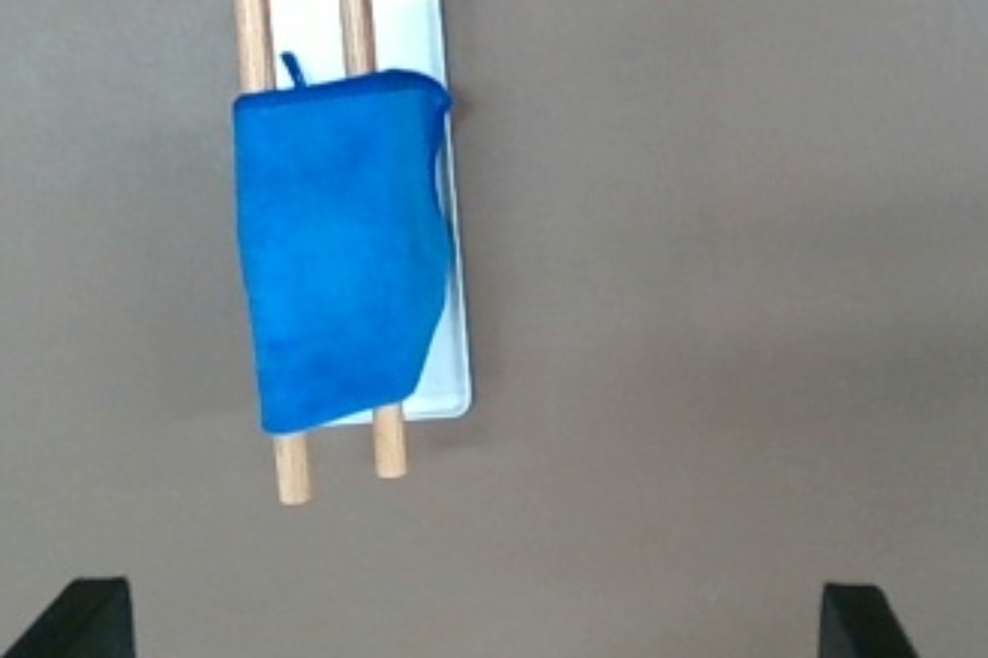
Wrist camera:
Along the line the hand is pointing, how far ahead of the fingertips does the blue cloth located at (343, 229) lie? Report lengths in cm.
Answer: 36.6
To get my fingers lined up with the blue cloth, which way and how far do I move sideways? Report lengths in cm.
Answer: left: 8.3
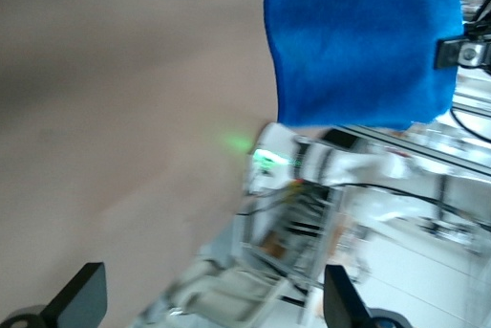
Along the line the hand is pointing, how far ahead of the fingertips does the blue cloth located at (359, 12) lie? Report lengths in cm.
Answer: 13.3
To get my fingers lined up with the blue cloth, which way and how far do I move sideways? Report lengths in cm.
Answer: right: 10.4
